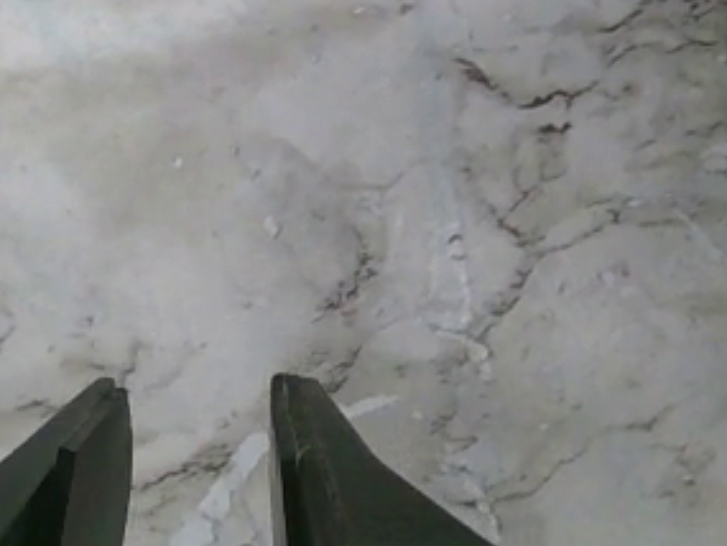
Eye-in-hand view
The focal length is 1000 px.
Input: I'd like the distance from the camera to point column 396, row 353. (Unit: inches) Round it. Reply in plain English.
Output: Roughly 9 inches from the viewpoint.
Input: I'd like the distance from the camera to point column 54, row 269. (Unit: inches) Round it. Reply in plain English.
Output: Roughly 8 inches from the viewpoint.
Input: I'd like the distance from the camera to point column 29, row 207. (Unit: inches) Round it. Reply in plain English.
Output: Roughly 8 inches from the viewpoint.
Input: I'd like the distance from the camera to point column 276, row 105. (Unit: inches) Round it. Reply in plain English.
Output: Roughly 8 inches from the viewpoint.
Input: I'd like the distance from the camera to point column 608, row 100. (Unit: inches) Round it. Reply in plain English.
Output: Roughly 9 inches from the viewpoint.
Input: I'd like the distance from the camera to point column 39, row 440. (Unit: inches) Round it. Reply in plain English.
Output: Roughly 4 inches from the viewpoint.
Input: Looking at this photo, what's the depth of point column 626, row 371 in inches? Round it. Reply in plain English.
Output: Maybe 9 inches.
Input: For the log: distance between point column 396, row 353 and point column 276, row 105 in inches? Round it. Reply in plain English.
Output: I get 2 inches.
